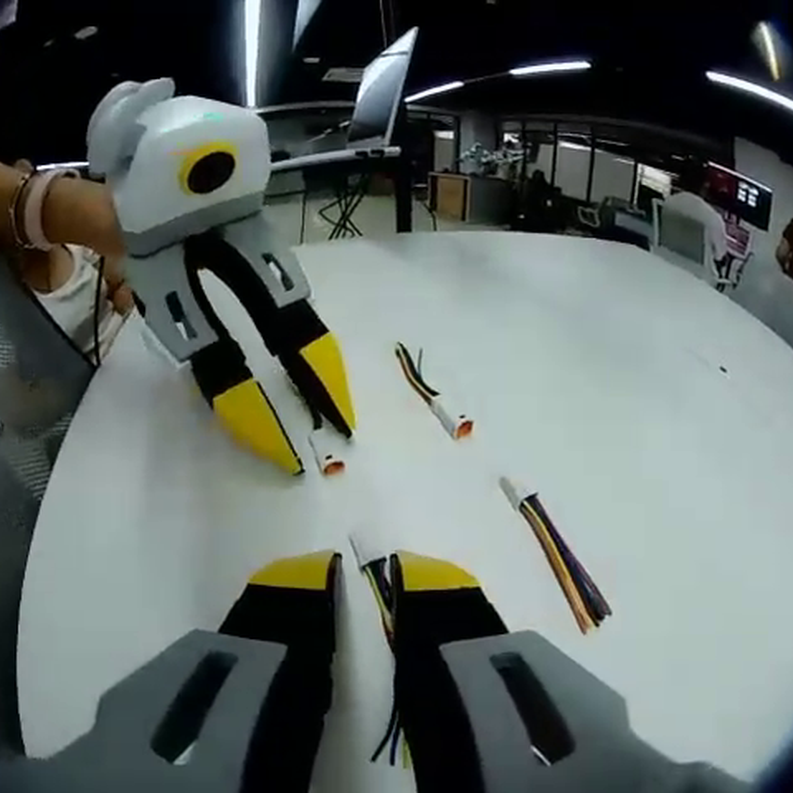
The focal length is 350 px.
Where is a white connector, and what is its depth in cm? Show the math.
Pixel: (456, 425)
Edges: (432, 399), (469, 436)
Apparent span = √((469 - 432)² + (436 - 399)²) = 52 px
True span ≈ 2.8 cm
Distance from the camera = focal length · true span / apparent span = 350 · 2.8 / 52 = 18.8 cm
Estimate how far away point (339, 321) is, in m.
0.285
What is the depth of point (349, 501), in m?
0.149
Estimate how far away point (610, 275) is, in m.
0.424
